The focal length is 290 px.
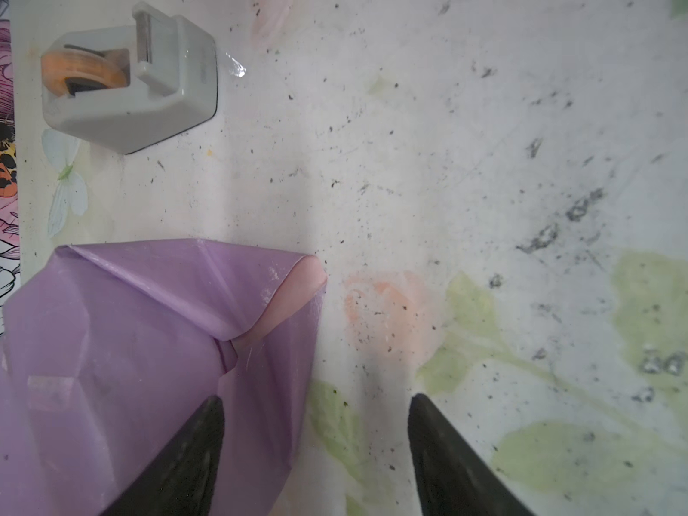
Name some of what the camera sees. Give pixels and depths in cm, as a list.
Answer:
- paper (116, 334): 11.3 cm

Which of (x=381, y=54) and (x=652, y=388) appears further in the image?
(x=381, y=54)

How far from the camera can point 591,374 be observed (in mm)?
116

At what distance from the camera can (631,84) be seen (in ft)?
0.357

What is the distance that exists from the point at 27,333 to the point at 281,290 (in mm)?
108

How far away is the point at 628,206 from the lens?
0.362 feet

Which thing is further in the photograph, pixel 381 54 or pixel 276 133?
pixel 276 133

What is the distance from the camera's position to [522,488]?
126 mm

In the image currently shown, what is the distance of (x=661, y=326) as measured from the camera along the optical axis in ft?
0.357

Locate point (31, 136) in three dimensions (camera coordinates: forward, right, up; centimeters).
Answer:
(28.2, -34.2, 12.4)

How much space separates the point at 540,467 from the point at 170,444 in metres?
0.135

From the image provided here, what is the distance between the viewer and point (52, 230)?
26.9cm

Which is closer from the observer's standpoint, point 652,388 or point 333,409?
point 652,388

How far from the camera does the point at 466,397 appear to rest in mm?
132

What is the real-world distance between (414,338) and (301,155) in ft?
0.348

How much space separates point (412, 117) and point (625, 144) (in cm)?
7.5

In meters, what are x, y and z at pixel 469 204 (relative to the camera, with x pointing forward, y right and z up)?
(0.128, 0.053, 0.022)

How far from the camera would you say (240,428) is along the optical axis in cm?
13.2
